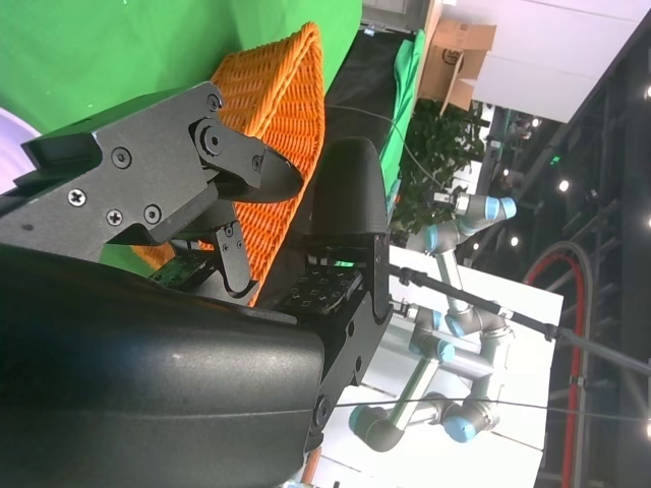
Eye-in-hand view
please estimate depth for pixel x=423, y=264
A rough figure will do. -> Around 2.1 metres.
please estimate depth for pixel x=257, y=94
A rough figure will do. -> Around 0.3 metres.
please estimate depth for the basket at x=291, y=113
A rough figure will do. -> Around 0.5 metres.
please estimate depth for pixel x=623, y=110
A rough figure will do. -> Around 4.2 metres.
